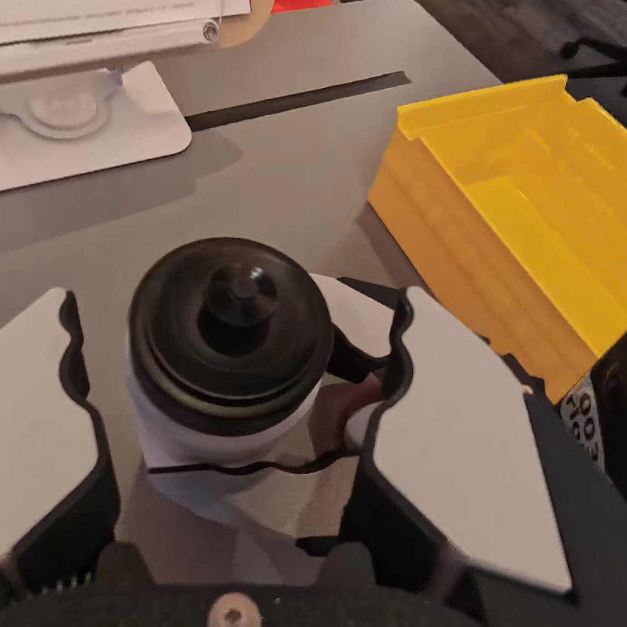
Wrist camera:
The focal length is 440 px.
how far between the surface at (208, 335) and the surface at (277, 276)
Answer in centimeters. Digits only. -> 3.2
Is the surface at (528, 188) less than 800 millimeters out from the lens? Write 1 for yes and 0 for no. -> 1
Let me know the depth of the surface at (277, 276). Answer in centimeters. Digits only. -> 14.1
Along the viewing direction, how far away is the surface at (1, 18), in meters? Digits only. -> 0.250
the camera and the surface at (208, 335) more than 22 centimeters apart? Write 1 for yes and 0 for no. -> 0
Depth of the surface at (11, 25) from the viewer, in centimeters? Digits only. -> 25.4
